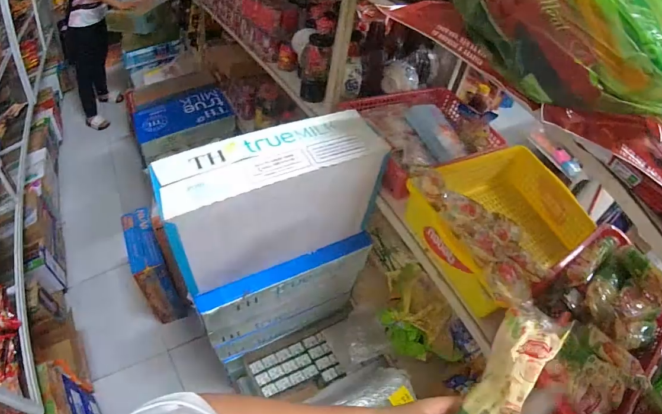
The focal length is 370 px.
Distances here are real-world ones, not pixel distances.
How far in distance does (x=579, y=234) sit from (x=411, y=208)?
459 mm

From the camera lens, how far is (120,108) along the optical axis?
7.784 feet

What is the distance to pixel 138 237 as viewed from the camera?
116.4 centimetres

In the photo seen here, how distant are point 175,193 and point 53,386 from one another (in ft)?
2.950

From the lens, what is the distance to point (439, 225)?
611mm

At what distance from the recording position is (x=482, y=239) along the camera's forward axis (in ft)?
1.620

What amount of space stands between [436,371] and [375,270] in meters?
0.334

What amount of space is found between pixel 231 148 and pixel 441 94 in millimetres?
657

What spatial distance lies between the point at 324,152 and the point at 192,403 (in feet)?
1.435

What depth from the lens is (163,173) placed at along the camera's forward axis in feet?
1.761

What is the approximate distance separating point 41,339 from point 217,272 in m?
0.841

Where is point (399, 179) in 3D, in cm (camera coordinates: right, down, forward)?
(13.6, -5.5, 72.0)

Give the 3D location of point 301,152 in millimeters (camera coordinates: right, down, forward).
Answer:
(-49, -90, 601)

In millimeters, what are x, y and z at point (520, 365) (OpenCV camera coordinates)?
(168, 135, 267)

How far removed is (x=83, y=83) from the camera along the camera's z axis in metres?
2.152

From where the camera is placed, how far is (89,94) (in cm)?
219.7

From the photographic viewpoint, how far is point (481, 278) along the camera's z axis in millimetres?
552

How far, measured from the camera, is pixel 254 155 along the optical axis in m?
0.585
